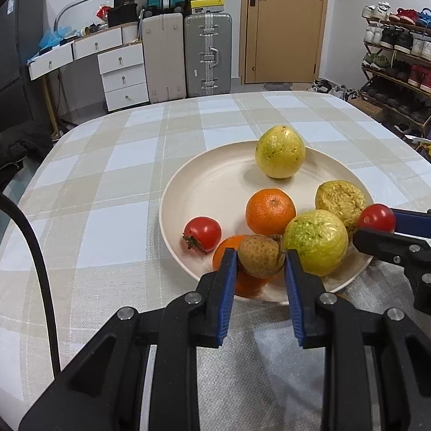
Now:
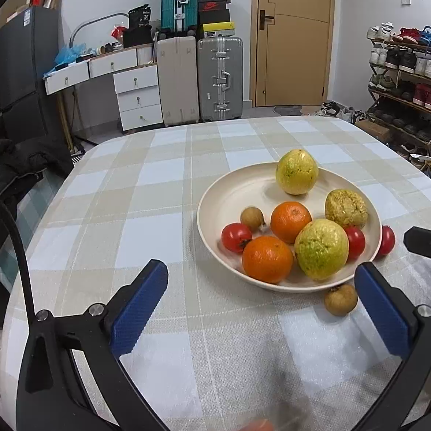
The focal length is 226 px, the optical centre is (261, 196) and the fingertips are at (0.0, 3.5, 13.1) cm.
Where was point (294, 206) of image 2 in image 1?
[274, 195]
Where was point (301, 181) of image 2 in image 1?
[284, 163]
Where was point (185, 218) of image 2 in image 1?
[151, 207]
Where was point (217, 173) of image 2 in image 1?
[192, 153]
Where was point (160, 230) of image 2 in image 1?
[124, 222]
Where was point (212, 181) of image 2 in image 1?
[182, 163]
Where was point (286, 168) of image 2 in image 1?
[267, 147]
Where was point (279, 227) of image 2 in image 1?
[255, 221]
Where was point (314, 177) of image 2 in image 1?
[300, 158]
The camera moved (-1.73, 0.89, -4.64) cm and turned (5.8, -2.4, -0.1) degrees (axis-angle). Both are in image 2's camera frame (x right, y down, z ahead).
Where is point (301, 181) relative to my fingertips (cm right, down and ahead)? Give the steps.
Same point in image 1: (284, 163)
Lens distortion: small
With the camera's turn undone = (284, 163) rotated by (-5.8, 2.4, 0.1) degrees = (293, 186)
Shift in x = 293 - 301 = -8 px, too small to triangulate
Depth ~ 33.6 cm
Right of the camera ~ 6.1 cm
Down from the camera ~ -2.3 cm
Offset = (right, down, depth) - fingertips = (6.1, -2.3, 33.6) - (0.0, 3.5, 13.1) = (6.1, -5.8, 20.5) cm
Would the fingertips close on that exact spot? no
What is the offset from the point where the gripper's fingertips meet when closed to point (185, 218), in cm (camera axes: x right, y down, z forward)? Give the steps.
Same point in image 1: (151, 207)
Lens distortion: too large to triangulate
Depth ~ 30.6 cm
Right of the camera ~ -10.7 cm
Down from the camera ~ 3.0 cm
Offset = (right, down, depth) - fingertips = (-10.7, 3.0, 30.6) - (0.0, 3.5, 13.1) = (-10.7, -0.5, 17.5) cm
Would the fingertips close on that exact spot? no
